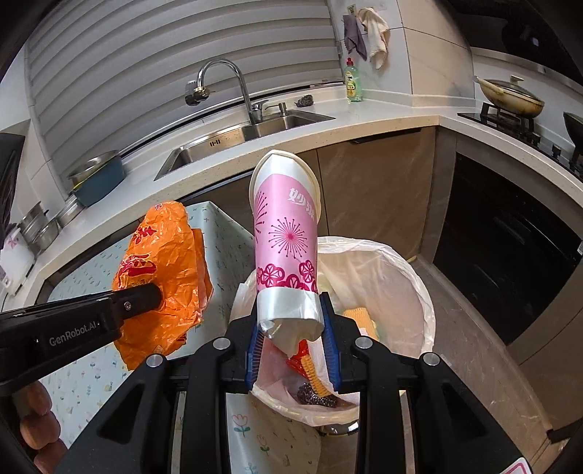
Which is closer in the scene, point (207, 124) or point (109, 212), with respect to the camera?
point (109, 212)

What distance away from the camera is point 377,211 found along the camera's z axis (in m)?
0.767

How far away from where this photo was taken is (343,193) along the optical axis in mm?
669

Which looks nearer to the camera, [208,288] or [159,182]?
[208,288]

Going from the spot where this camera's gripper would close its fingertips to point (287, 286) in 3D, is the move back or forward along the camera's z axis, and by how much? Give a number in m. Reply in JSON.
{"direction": "back", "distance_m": 0.048}

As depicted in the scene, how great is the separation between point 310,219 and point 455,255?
100.2 cm

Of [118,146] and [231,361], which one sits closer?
[231,361]

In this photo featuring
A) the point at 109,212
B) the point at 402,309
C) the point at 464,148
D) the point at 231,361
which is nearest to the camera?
the point at 231,361

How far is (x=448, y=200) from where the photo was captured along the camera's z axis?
74.1 cm

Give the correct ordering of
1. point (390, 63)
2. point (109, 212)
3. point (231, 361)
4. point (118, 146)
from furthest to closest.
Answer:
point (118, 146) > point (390, 63) > point (109, 212) > point (231, 361)

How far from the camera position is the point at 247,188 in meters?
0.552

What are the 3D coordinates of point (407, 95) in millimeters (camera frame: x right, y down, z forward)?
(453, -593, 666)

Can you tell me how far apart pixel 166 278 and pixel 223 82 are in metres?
1.055

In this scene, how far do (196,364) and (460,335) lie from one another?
1100 mm

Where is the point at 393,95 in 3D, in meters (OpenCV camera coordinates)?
(0.423, -0.633, 0.730)

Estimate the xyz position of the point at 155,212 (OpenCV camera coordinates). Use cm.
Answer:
(-11.3, -2.7, 16.0)

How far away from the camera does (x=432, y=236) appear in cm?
91.7

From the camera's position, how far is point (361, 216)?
29.60 inches

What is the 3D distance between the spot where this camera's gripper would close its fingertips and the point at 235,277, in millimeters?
278

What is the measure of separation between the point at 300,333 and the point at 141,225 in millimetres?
153

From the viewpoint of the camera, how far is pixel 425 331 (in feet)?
0.668

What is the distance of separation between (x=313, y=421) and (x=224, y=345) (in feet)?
0.508

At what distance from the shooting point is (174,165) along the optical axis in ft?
2.255

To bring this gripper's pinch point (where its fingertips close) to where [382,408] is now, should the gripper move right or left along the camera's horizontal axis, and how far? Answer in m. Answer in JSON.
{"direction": "right", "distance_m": 0.023}

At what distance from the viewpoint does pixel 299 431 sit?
9.75 inches

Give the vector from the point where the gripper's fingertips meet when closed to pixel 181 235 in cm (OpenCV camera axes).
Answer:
(-8.1, -4.3, 1.8)

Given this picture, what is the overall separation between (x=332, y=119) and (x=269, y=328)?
686mm
